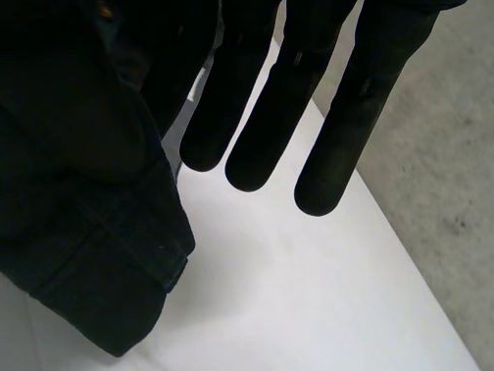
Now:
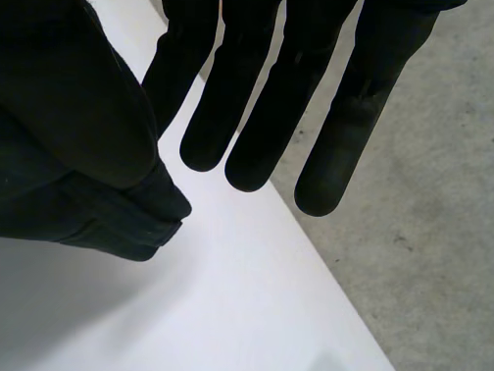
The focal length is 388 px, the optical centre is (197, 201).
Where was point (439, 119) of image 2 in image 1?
out of view
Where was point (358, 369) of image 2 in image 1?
out of view
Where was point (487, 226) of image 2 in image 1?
out of view
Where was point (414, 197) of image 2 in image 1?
out of view
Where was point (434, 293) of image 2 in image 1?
out of view
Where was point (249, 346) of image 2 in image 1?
out of view
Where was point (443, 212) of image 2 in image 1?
out of view
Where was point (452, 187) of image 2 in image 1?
out of view
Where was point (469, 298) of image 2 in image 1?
out of view
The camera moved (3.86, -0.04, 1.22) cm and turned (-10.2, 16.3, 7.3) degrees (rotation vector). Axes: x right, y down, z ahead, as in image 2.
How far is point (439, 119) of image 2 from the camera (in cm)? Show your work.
Same point in image 1: out of view, so can't triangulate
Estimated depth ~ 48.7 cm
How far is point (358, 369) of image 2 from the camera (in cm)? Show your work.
Same point in image 1: out of view, so can't triangulate
Estimated depth ~ 43.0 cm
